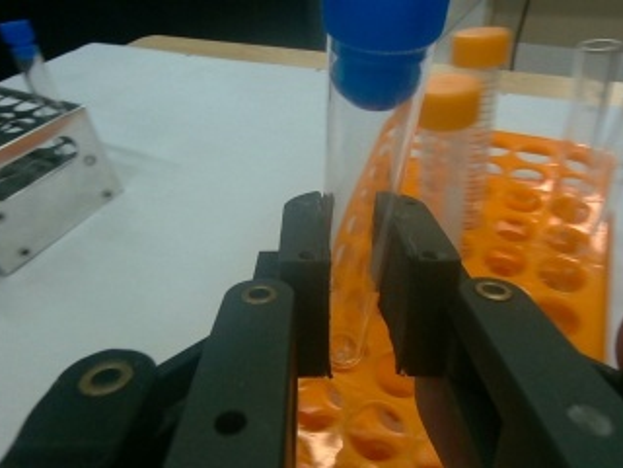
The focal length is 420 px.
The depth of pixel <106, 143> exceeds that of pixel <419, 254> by 33.2 cm.
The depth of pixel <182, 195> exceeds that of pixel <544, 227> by 13.7 cm.
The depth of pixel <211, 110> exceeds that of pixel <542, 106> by 6.6 cm.
